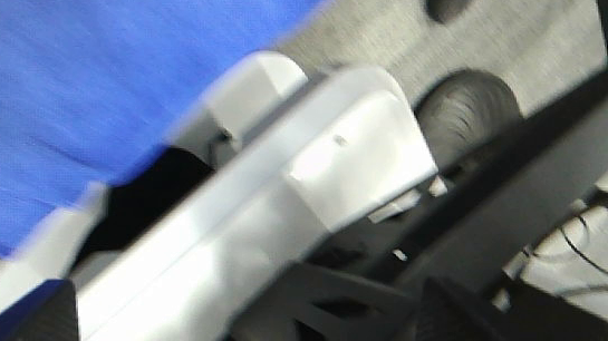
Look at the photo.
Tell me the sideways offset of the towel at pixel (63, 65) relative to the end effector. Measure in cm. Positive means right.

-6.7

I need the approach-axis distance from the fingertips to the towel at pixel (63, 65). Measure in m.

0.105

